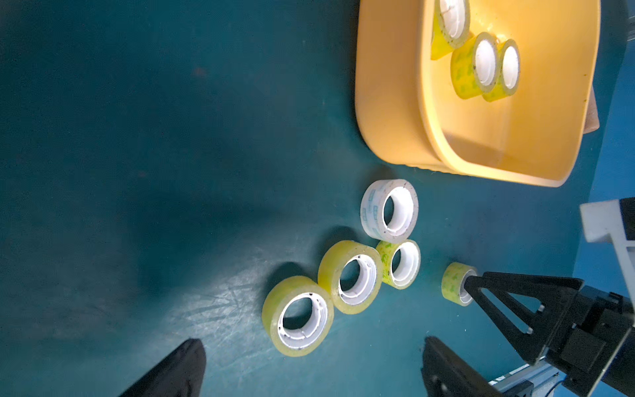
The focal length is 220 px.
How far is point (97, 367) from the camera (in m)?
0.105
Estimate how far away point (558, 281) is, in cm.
19.7
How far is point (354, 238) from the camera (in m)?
0.172
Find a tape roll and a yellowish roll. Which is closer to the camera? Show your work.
Tape roll: at (296, 342), depth ≈ 14.2 cm
Yellowish roll: at (457, 272), depth ≈ 23.4 cm
Compare the depths: 14.2 < 23.4
Closer: tape roll
